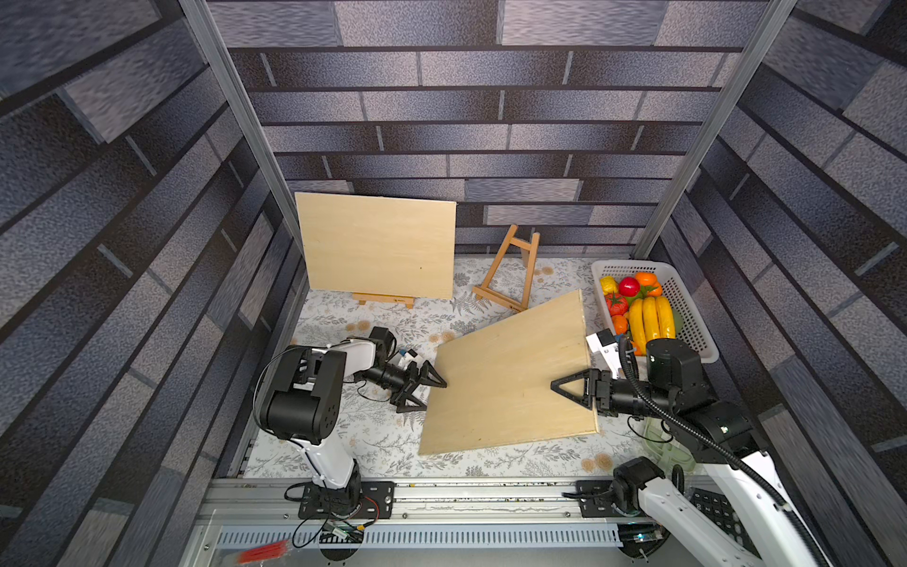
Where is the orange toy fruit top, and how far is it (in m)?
(648, 279), 1.036 m
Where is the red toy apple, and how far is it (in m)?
(629, 287), 1.019 m
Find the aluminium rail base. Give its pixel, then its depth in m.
(503, 515), 0.748 m
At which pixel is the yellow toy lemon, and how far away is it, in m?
(609, 285), 1.050 m
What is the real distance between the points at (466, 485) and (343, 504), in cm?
26.9
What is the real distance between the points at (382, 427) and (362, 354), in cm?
29.6
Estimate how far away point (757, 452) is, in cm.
44.2
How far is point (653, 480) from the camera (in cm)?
64.7
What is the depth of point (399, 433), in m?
0.851
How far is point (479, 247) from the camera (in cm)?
125.5
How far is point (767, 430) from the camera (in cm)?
75.2
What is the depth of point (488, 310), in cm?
109.0
